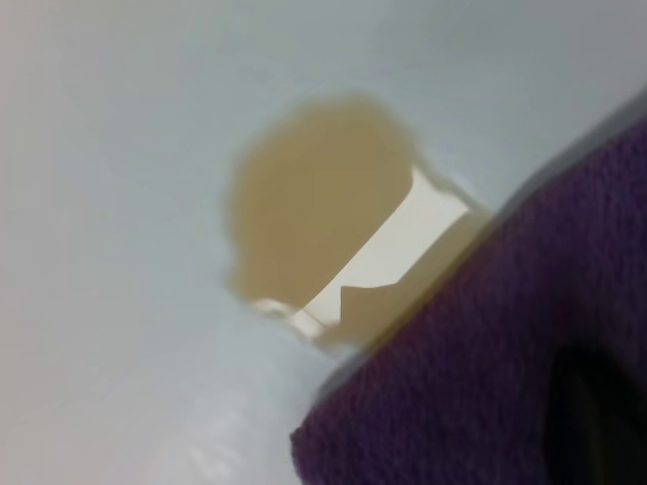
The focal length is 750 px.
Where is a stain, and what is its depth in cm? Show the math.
Pixel: (349, 232)
Opposite edges: (256, 144), (417, 306)
Apparent size = sqrt((417 - 256)^2 + (306 - 144)^2) = 228 px
Real size ≈ 4.6 cm
Depth = focal length * real size / apparent size = 750 * 4.6 / 228 = 15.1 cm
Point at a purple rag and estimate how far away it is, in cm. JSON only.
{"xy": [609, 262], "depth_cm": 12.4}
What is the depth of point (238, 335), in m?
0.158
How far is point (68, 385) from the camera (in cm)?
16.5
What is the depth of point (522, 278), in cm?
13.1
